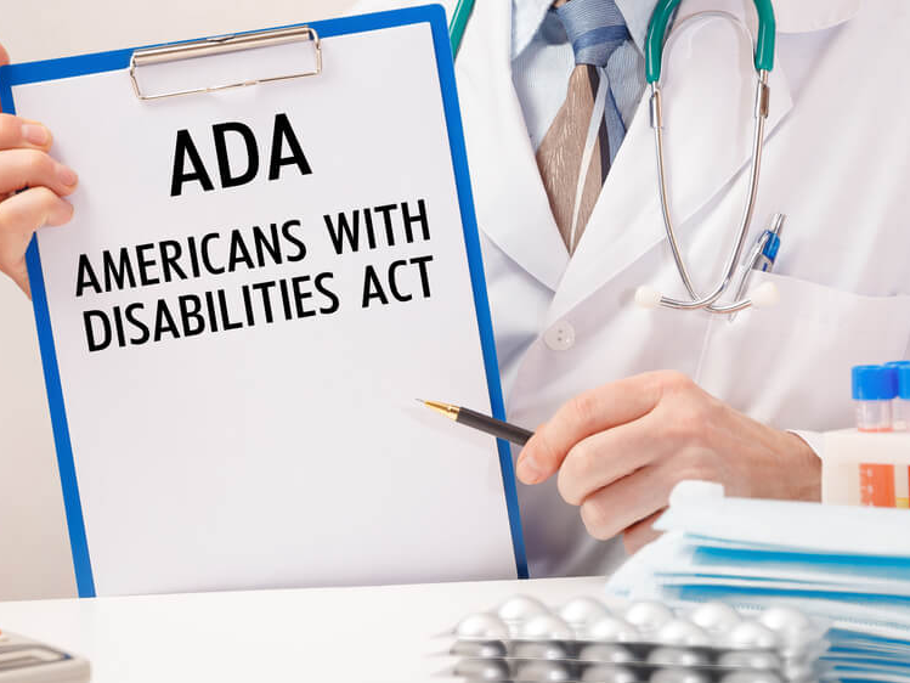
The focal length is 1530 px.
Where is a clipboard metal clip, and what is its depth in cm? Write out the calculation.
Position in the image: (224, 50)
Edge pixels: (129, 69), (321, 45)
Apparent span = sqrt((321 - 129)^2 + (69 - 45)^2) = 193 px
Actual span: about 9.7 cm
Distance = focal length * actual span / apparent span = 1530 * 9.7 / 193 = 76.9 cm
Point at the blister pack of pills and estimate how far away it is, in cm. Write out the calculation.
Position in the image: (638, 669)
Edge pixels: (448, 661), (827, 672)
Apparent span = sqrt((827 - 448)^2 + (672 - 661)^2) = 379 px
Actual span: about 12.8 cm
Distance = focal length * actual span / apparent span = 1530 * 12.8 / 379 = 51.7 cm
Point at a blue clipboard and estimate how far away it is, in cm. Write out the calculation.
Position in the image: (469, 232)
Edge pixels: (41, 354), (464, 169)
Apparent span = sqrt((464 - 41)^2 + (354 - 169)^2) = 462 px
Actual span: about 23.3 cm
Distance = focal length * actual span / apparent span = 1530 * 23.3 / 462 = 77.2 cm
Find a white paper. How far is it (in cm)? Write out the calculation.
Position in the image: (281, 388)
Edge pixels: (232, 57), (315, 582)
Apparent span = sqrt((315 - 232)^2 + (582 - 57)^2) = 532 px
Actual span: about 26.7 cm
Distance = focal length * actual span / apparent span = 1530 * 26.7 / 532 = 76.8 cm
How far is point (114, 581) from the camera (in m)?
0.779
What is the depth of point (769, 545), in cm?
55.0
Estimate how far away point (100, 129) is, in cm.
77.4
